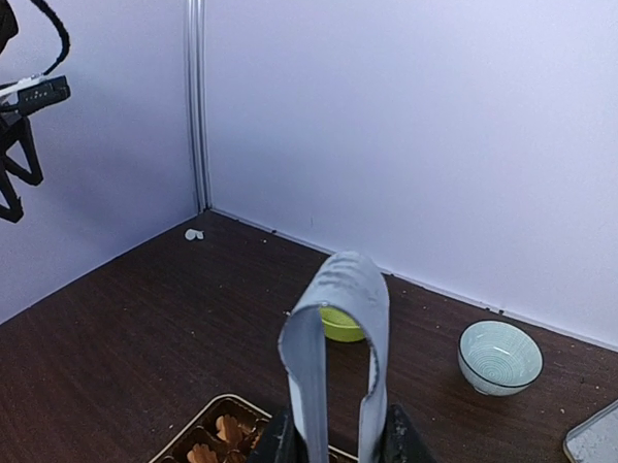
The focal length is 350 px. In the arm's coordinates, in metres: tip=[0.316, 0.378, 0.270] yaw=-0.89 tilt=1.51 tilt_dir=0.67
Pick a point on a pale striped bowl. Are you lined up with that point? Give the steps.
Pale striped bowl: pixel (500, 356)
Where the gripper would land if lowered straight down: below the image
Offset right in the image ≈ 0.226 m
Offset up in the image ≈ 0.230 m
Image right, in the arm's axes = (cos(yaw), sin(yaw)) = (cos(-0.89), sin(-0.89)) = (0.629, -0.777)
Image up, in the arm's axes = (-sin(yaw), cos(yaw)) = (0.777, 0.629)
Move = offset right × image right + offset up × image up = 0.226 × (0.629, -0.777) + 0.230 × (0.777, 0.629) = (0.321, -0.031) m
Goal = tip + move = (0.316, 0.378) + (0.321, -0.031) = (0.637, 0.347) m
Length of the move = √(0.321² + (-0.031)²) = 0.322 m
Lined up (within 0.02 m)? 0.322 ≥ 0.02, so no
